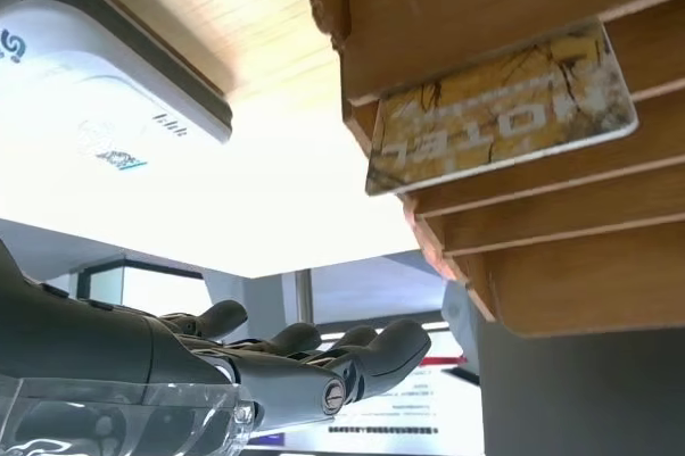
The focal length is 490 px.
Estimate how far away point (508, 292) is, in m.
0.210
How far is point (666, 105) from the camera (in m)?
0.130
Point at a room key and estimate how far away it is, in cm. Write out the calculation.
Location: (503, 108)
Edges: (371, 140), (622, 75)
Apparent size = sqrt((622 - 371)^2 + (140 - 75)^2) = 259 px
True size: about 5.2 cm
Depth = focal length * true size / apparent size = 490 * 5.2 / 259 = 9.8 cm
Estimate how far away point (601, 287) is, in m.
0.192
